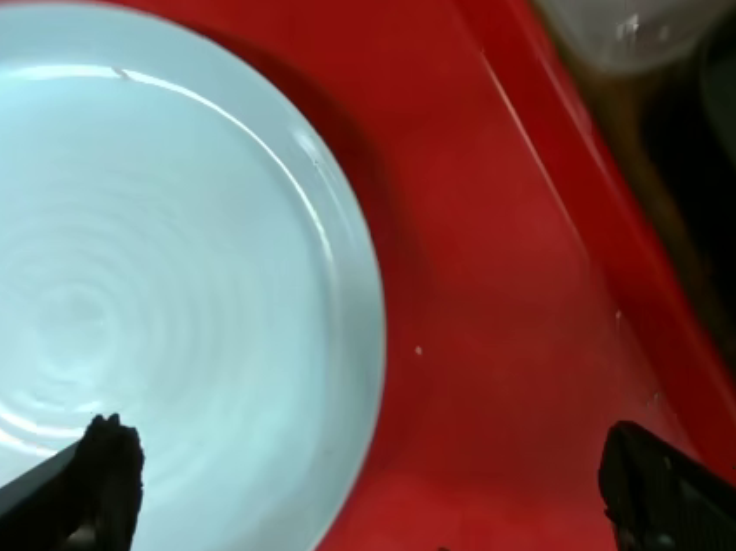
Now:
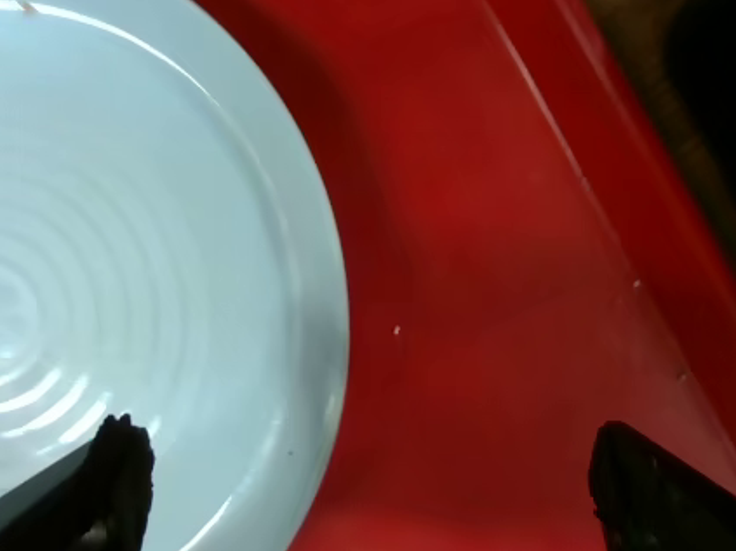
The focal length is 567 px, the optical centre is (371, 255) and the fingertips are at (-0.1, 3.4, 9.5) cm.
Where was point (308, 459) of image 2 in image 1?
[344, 457]
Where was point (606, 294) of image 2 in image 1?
[592, 322]
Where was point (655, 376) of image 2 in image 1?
[632, 392]
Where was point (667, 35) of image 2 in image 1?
[644, 114]
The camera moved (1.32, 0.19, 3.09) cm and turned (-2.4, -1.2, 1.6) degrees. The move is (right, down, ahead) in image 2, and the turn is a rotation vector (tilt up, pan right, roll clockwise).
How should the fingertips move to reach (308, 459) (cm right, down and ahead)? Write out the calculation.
In image 1: (344, 457)
Lens distortion: small
Without the rotation = (344, 457) rotated by (2.4, 1.2, -1.6) degrees = (361, 431)
Disparity in x = 361 - 308 = 53 px
Pixels from centre = 361 - 371 = -10 px
Depth = (focal length · move right - pixels from centre · move ahead) / disparity = (567 · 1.32 - (-10) · 3.09) / 53 = (748.44 - (-30.9)) / 53 = 779.34 / 53 = 14.7 cm
Right of the camera = (x - centre x) · depth / focal length = (308 - 371) · 14.7 / 567 = -1.6 cm
Down from the camera = (y - centre y) · depth / focal length = (459 - 255) · 14.7 / 567 = 5.3 cm
From the fingertips = (right, down, depth) - fingertips = (-1.6, 5.3, 14.7) - (-0.1, 3.4, 9.5) = (-1.5, 1.9, 5.2) cm
Would closing now pinch that exact spot? no
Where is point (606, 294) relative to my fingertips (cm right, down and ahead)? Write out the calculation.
In image 1: (592, 322)
Lens distortion: small
Without the rotation = (592, 322) rotated by (2.4, 1.2, -1.6) degrees = (606, 292)
Disparity in y = 292 - 294 = -2 px, too small to triangulate
Depth ≈ 15.7 cm
Right of the camera = (x - centre x) · depth / focal length = (606 - 371) · 15.7 / 567 = 6.5 cm
Down from the camera = (y - centre y) · depth / focal length = (294 - 255) · 15.7 / 567 = 1.1 cm
From the fingertips = (right, down, depth) - fingertips = (6.5, 1.1, 15.7) - (-0.1, 3.4, 9.5) = (6.6, -2.3, 6.2) cm
Would closing now pinch that exact spot? no
